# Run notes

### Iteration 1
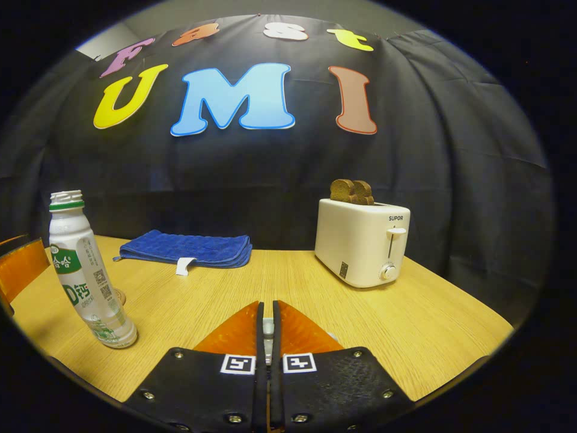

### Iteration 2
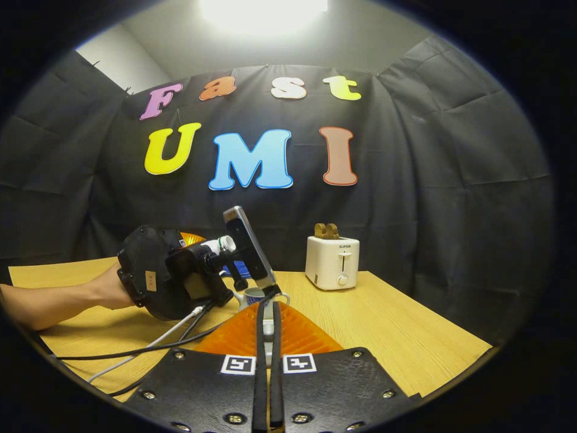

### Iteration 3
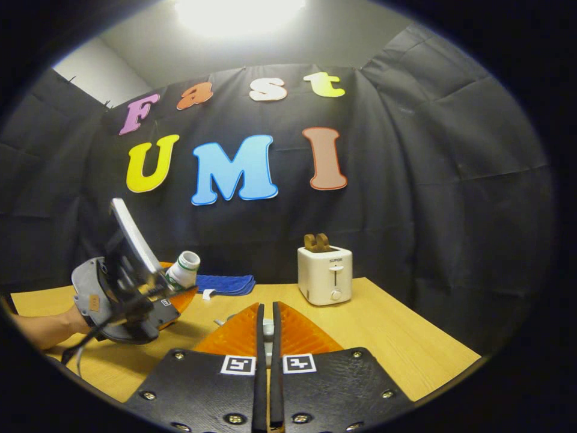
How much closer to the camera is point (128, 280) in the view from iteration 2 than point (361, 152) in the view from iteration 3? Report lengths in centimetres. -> 61.2 cm.
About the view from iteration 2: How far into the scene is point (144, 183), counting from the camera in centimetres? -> About 72.4 cm.
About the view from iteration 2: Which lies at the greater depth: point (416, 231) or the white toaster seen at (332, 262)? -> Point (416, 231).
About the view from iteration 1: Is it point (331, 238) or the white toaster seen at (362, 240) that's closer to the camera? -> The white toaster seen at (362, 240).
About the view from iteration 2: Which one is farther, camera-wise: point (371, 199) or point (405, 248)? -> Point (371, 199).
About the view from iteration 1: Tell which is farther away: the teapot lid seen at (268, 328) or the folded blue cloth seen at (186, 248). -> The folded blue cloth.
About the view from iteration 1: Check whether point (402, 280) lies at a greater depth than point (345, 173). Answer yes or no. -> No.
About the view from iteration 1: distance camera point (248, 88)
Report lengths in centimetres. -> About 44.0 cm.
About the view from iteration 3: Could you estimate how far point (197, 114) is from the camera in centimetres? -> About 76.7 cm.
